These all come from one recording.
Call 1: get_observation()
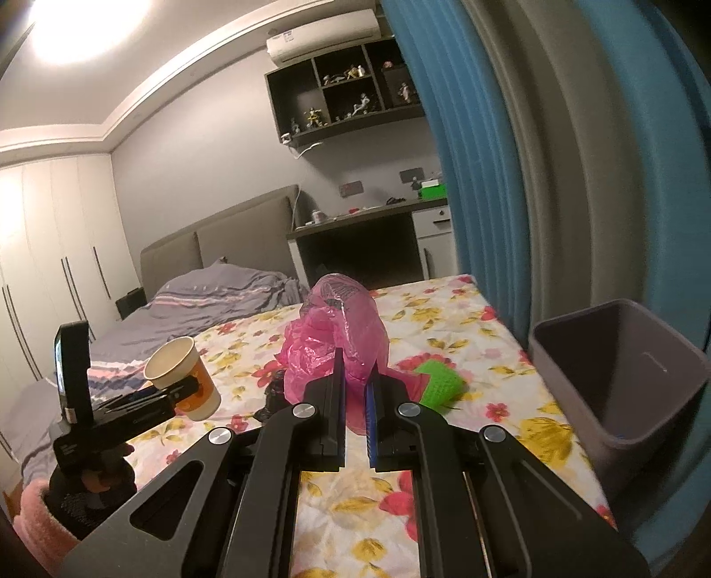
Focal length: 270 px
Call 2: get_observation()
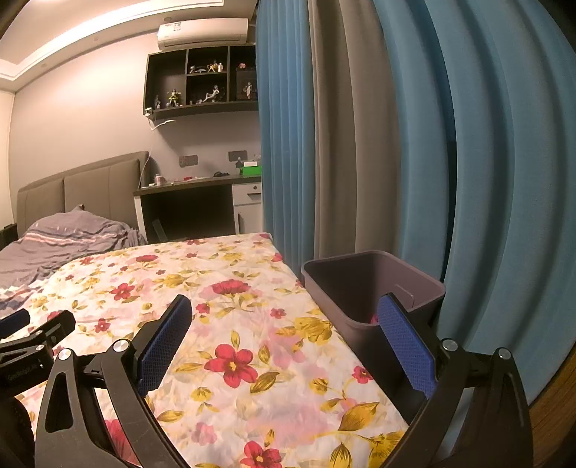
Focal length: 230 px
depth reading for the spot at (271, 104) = 1.11 m
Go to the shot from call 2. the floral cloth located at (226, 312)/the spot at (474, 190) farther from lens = The floral cloth located at (226, 312)
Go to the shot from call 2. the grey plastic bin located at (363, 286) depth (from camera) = 0.54 m
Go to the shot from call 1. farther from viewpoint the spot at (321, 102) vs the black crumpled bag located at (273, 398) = The spot at (321, 102)
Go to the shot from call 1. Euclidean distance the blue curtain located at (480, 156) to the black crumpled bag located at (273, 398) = 0.80 m
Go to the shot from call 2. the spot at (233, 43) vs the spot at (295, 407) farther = The spot at (233, 43)
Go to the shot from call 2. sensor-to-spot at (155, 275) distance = 0.51 m
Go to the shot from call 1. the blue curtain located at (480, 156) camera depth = 0.68 m
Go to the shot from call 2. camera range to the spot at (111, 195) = 1.44 m
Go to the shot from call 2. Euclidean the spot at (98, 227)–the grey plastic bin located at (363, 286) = 1.79 m
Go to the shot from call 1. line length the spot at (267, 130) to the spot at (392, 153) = 0.98 m
